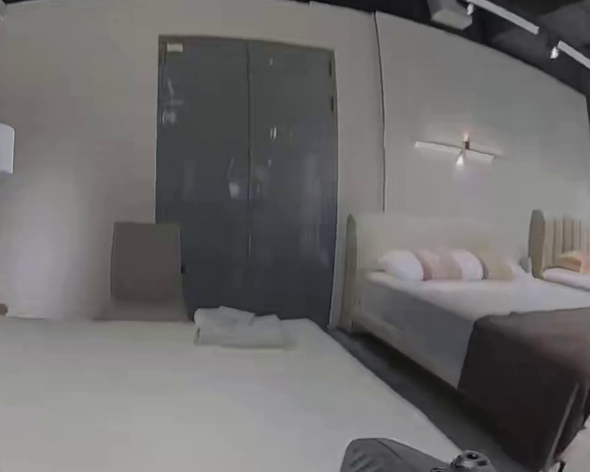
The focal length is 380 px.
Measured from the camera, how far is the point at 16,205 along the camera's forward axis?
2300mm

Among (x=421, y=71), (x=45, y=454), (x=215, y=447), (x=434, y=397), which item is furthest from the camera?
(x=421, y=71)

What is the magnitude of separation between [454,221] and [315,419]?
3.079 metres

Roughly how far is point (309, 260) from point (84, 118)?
2104 mm

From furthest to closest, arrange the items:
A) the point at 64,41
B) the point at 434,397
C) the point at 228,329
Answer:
the point at 64,41
the point at 434,397
the point at 228,329

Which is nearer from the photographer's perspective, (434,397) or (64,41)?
(434,397)

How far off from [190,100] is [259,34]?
2.742 feet

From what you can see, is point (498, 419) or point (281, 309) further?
point (281, 309)

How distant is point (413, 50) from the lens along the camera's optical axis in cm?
334.4

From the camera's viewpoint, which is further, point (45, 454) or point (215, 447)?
point (215, 447)

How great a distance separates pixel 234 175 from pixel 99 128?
109.9 centimetres

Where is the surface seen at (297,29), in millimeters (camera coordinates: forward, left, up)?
(3009, -119, 1752)

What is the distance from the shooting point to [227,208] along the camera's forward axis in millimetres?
2893

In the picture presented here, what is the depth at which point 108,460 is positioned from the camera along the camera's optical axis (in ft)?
1.540

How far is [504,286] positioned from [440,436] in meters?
2.432

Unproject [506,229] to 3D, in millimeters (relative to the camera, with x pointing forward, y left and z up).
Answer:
(3659, -2215, 101)

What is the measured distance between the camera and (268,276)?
3.035 m

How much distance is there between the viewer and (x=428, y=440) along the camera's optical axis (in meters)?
0.651

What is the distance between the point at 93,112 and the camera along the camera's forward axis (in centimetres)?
250.8

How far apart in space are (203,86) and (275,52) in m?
0.679

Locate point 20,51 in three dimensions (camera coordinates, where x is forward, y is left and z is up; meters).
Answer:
(2.276, 2.063, 1.587)

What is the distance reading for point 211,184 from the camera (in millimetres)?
2843

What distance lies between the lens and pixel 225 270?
291.4 cm
